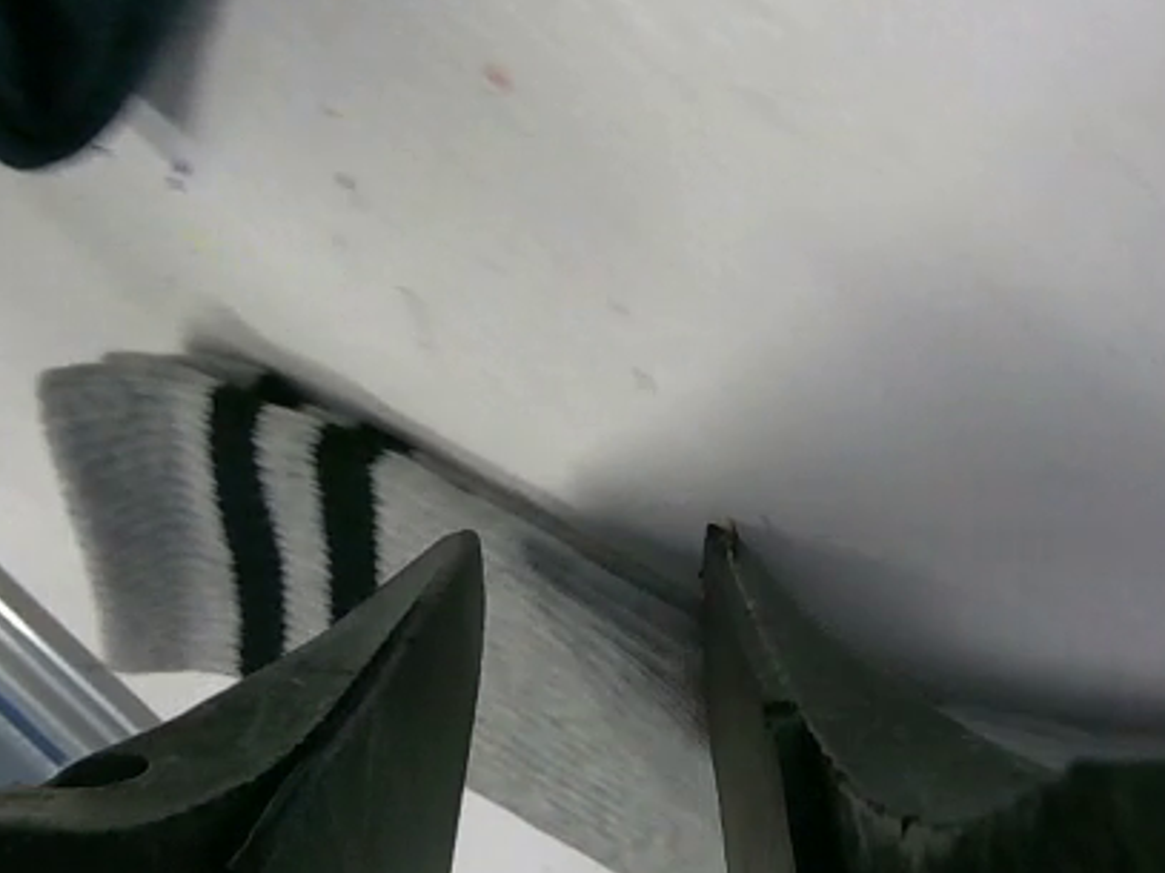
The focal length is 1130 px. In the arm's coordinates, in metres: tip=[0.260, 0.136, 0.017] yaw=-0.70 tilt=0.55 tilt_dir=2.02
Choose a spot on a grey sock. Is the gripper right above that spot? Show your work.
Grey sock: at (236, 508)
Where the gripper would land: (621, 521)
Error right in the image ~ -0.067 m
Error up in the image ~ -0.018 m
Image right, in the arm's axes = (cos(yaw), sin(yaw)) = (cos(-0.70), sin(-0.70)) = (0.765, -0.644)
Image up, in the arm's axes = (-sin(yaw), cos(yaw)) = (0.644, 0.765)
Move = error right * image right + error up * image up = -0.067 * (0.765, -0.644) + (-0.018) * (0.644, 0.765) = (-0.063, 0.029) m
Target = tip + move = (0.260, 0.136) + (-0.063, 0.029) = (0.197, 0.165) m
Length of the move = sqrt((-0.063)**2 + 0.029**2) = 0.069 m
Lined up (within 0.02 m)? 0.069 >= 0.02, so no
